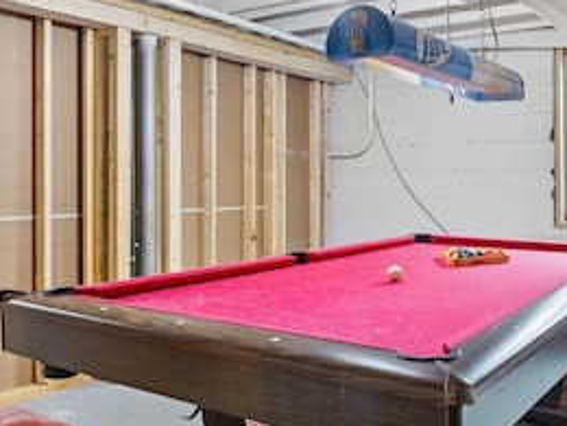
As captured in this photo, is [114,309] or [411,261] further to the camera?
[411,261]

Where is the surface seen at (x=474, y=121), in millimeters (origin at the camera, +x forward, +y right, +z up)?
(5165, 1587, 760)

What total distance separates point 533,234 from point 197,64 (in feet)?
9.48

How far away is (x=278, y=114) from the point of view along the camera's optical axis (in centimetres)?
547

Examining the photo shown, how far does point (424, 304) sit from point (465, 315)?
22 centimetres

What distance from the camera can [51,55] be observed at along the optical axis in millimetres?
3933

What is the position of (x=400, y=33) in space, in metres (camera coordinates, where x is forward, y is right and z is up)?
(2.14, 0.40, 0.61)

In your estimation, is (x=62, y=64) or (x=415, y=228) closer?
(x=62, y=64)

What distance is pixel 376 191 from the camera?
5.74 meters

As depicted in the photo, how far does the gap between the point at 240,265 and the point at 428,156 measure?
3090mm

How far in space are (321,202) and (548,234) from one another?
2055mm

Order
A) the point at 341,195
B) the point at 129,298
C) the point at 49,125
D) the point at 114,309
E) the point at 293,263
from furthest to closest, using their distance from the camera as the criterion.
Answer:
the point at 341,195 > the point at 49,125 > the point at 293,263 > the point at 129,298 > the point at 114,309

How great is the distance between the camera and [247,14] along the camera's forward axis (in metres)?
4.65

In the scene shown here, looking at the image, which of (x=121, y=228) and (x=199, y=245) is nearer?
(x=121, y=228)

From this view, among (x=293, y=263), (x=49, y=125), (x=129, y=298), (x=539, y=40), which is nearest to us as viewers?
(x=129, y=298)

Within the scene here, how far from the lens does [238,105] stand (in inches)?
206

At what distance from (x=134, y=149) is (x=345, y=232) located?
92.9 inches

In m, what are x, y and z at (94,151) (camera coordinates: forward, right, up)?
(4.17, -1.16, 0.39)

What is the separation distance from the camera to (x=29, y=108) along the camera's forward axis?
12.9 feet

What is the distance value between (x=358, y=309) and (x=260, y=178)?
3.63m

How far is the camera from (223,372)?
1.49 m

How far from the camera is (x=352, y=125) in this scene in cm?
589

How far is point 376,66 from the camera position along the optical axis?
2.38m
